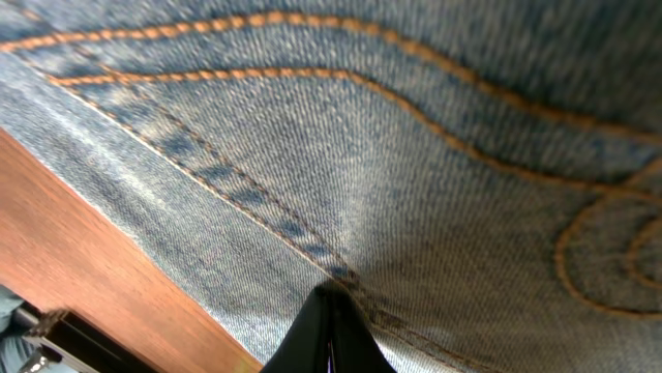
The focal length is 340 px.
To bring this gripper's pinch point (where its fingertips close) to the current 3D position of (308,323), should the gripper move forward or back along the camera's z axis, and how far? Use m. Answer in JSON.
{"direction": "back", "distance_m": 0.024}

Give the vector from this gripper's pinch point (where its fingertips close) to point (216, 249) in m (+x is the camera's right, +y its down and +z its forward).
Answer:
(-0.033, -0.015, 0.005)

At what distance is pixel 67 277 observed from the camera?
7.28 inches

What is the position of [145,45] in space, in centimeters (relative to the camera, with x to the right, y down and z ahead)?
(-3.5, -2.7, 6.3)

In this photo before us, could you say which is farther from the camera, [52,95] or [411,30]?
[52,95]

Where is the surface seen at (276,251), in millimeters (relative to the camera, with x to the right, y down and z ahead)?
(-15, 17, 89)

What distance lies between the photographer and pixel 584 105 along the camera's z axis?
0.044 meters

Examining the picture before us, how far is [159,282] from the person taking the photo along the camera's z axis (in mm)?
142

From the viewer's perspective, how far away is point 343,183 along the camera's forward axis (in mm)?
67

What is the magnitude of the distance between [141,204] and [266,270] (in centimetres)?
4.3

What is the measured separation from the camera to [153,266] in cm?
13.4

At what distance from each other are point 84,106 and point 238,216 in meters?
0.045

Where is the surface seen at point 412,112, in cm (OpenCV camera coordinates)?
(1.2, -1.2, 5.2)

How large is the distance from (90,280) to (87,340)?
0.329 ft

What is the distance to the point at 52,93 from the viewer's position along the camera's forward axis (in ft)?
0.267

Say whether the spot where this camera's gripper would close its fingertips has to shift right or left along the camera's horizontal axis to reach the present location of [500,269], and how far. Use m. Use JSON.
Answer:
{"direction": "right", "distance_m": 0.035}

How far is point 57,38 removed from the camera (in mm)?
69

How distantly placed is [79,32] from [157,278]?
0.104 m

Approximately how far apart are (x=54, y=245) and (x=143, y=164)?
0.117 metres

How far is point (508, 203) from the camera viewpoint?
0.187 ft

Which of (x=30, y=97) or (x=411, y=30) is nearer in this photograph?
(x=411, y=30)

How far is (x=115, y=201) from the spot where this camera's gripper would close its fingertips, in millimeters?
74

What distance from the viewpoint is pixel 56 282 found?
20.0cm

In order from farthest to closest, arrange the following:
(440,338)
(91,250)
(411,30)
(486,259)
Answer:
(91,250), (440,338), (486,259), (411,30)

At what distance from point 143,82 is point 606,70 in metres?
0.078

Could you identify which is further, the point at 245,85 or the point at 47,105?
the point at 47,105

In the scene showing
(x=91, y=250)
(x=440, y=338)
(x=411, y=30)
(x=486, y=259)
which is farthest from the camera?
(x=91, y=250)
